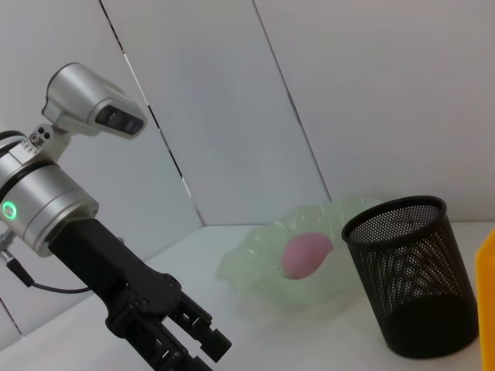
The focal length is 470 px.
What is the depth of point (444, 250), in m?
0.342
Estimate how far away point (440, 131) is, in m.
0.520
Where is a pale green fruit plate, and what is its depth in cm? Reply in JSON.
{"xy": [260, 267], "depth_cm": 59.8}
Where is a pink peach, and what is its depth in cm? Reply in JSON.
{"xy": [305, 253], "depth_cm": 55.0}
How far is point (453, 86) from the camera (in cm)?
48.7
